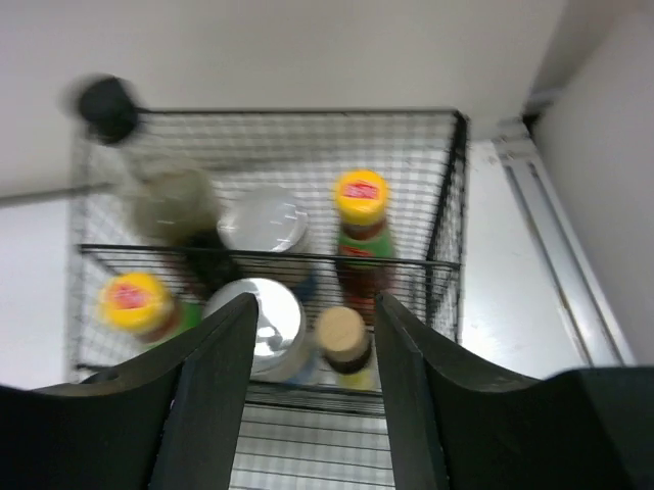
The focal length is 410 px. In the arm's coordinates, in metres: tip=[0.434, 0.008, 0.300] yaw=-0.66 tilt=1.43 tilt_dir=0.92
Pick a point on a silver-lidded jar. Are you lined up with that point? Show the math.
Silver-lidded jar: at (284, 352)
Going straight down, the gripper lands at: (353, 420)
Error right in the image ≈ -0.031 m
Error up in the image ≈ 0.012 m
Image right, in the arm's axes = (cos(yaw), sin(yaw)) = (cos(-0.66), sin(-0.66)) = (0.790, -0.613)
Image up, in the arm's axes = (-sin(yaw), cos(yaw)) = (0.613, 0.790)
Move = error right × image right + error up × image up = -0.031 × (0.790, -0.613) + 0.012 × (0.613, 0.790) = (-0.017, 0.028) m
New position = tip + move = (0.434, 0.008) + (-0.017, 0.028) = (0.417, 0.036) m
Length of the move = √((-0.017)² + 0.028²) = 0.033 m
Lined up (within 0.02 m)? 0.033 ≥ 0.02, so no
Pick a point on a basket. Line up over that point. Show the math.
Basket: at (296, 150)
Going straight down, the gripper lands at: (353, 420)
Error right in the image ≈ -0.061 m
Error up in the image ≈ 0.340 m
Image right, in the arm's axes = (cos(yaw), sin(yaw)) = (cos(-0.66), sin(-0.66)) = (0.790, -0.613)
Image up, in the arm's axes = (-sin(yaw), cos(yaw)) = (0.613, 0.790)
Move = error right × image right + error up × image up = -0.061 × (0.790, -0.613) + 0.340 × (0.613, 0.790) = (0.160, 0.306) m
New position = tip + move = (0.434, 0.008) + (0.160, 0.306) = (0.594, 0.314) m
Length of the move = √(0.160² + 0.306²) = 0.345 m
Lined up to begin with (within 0.02 m)? 0.345 ≥ 0.02, so no
